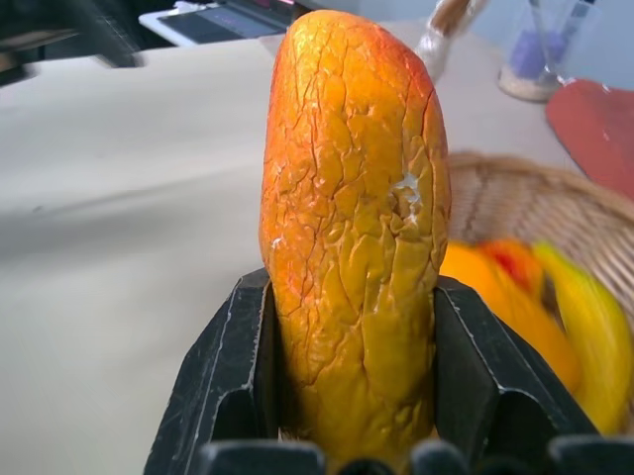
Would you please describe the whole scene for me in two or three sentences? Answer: A dark gripper holds an elongated orange and yellow object with a cracked, wrinkled surface above a pale tabletop. To the right is a woven basket with yellow, orange and red items that look like fruit. The blurry background includes a clear cup with something purple in it, a flat red item and part of what looks like a laptop.
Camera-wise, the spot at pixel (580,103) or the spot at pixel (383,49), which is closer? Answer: spot at pixel (383,49)
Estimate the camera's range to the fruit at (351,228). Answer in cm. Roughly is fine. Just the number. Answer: 7
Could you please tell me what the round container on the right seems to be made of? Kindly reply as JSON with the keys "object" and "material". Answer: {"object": "round container on the right", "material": "woven wicker or a similar fibre"}
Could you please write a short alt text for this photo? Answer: A dark gripper holds a cracked orange and yellow object resembling a mango or papaya beside a basket of colourful items.
